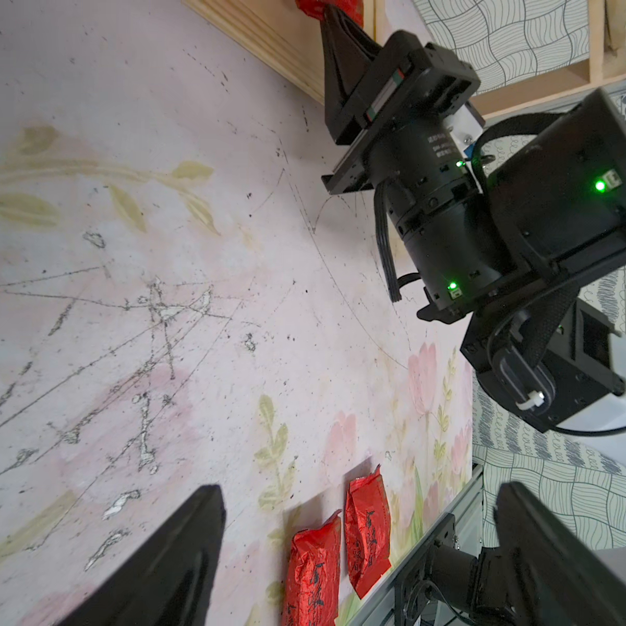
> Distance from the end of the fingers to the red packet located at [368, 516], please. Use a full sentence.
Measured at the fingertips, my distance to the red packet located at [368, 516] is 0.290 m.
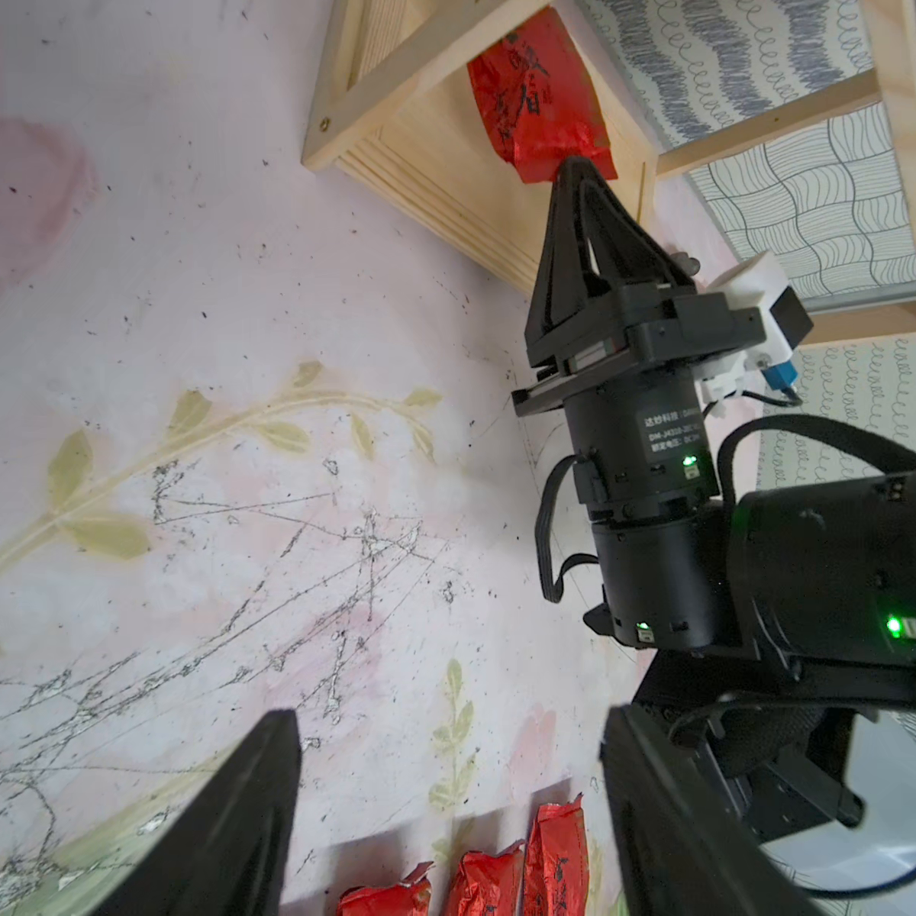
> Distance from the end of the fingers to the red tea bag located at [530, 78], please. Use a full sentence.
Measured at the fingertips, my distance to the red tea bag located at [530, 78] is 0.252 m.
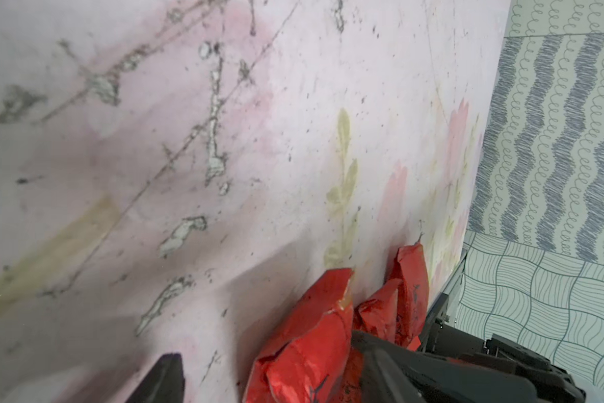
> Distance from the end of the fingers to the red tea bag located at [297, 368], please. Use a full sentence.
Measured at the fingertips, my distance to the red tea bag located at [297, 368] is 0.037 m.
